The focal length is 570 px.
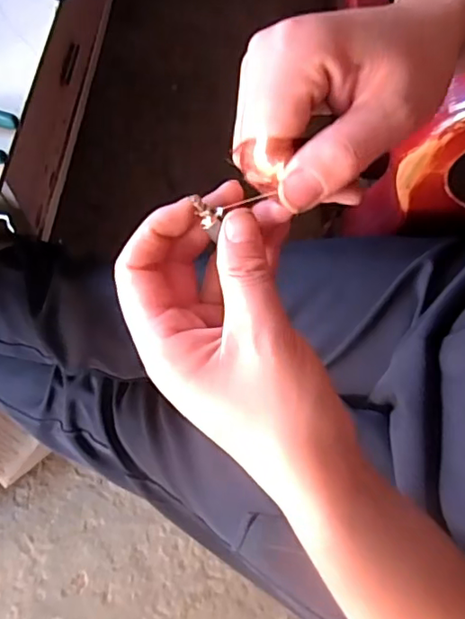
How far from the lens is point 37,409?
0.627 metres

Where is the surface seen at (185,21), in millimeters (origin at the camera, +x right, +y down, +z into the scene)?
(-101, -618, 1130)

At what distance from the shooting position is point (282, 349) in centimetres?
22.7

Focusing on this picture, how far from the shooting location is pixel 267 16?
1.209 metres

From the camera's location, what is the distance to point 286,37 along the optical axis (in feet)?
0.667

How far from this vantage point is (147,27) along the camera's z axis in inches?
42.39

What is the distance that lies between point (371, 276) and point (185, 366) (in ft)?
1.042

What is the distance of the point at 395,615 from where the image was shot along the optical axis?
23.9 cm

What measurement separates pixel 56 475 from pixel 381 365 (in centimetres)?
53.1

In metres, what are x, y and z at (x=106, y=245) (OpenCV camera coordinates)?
(-0.221, -0.117, 0.963)

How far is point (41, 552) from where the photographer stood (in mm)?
791

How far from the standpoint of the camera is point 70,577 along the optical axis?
0.785 m

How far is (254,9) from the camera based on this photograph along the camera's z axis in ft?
3.928

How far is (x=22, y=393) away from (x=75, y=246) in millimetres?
372

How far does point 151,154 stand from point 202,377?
81.3cm

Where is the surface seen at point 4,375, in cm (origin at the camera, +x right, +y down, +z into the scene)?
(-25.9, 6.9, 63.7)
